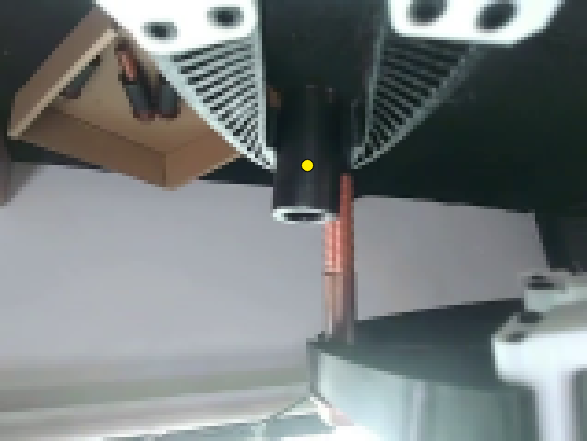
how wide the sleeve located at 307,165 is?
2.2 cm.
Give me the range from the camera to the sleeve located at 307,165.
12.0 cm.
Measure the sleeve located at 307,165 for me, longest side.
4.4 cm.
